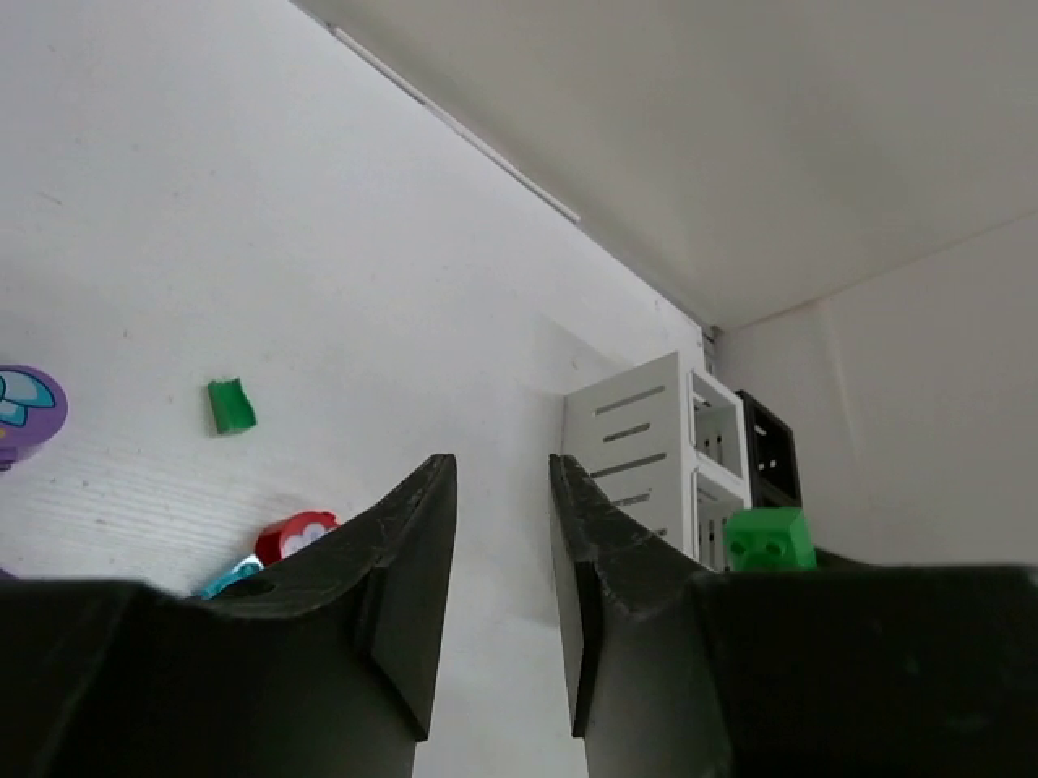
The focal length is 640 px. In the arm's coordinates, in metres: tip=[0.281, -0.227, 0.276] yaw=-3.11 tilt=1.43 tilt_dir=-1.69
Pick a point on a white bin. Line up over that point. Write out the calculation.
White bin: pixel (641, 446)
Going straight down, the gripper lands at: (133, 602)
Offset right in the image ≈ 0.315 m
Offset up in the image ≈ 0.148 m
Image right, in the arm's axes = (cos(yaw), sin(yaw)) = (cos(-3.11), sin(-3.11)) = (-1.000, -0.032)
Image up, in the arm's axes = (-sin(yaw), cos(yaw)) = (0.032, -1.000)
Move = offset right × image right + offset up × image up = 0.315 × (-1.000, -0.032) + 0.148 × (0.032, -1.000) = (-0.310, -0.158) m
Target = tip + move = (0.281, -0.227) + (-0.310, -0.158) = (-0.029, -0.385) m
Distance to move = √((-0.310)² + (-0.158)²) = 0.348 m
Lined up already (within 0.02 m)? 0.348 ≥ 0.02, so no
